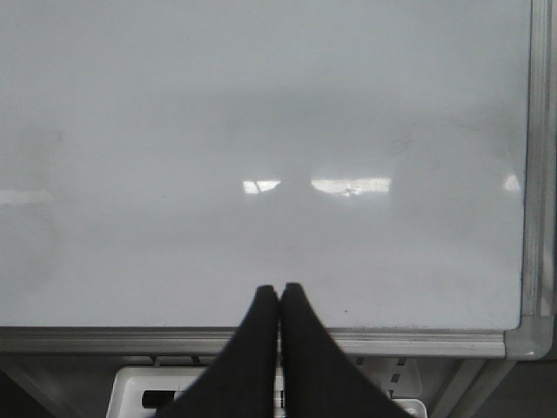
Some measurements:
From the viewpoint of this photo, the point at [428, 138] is 280 mm away.
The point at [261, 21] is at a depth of 276 mm.
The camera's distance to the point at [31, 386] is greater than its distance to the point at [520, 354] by 156 mm.
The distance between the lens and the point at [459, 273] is 289 mm.
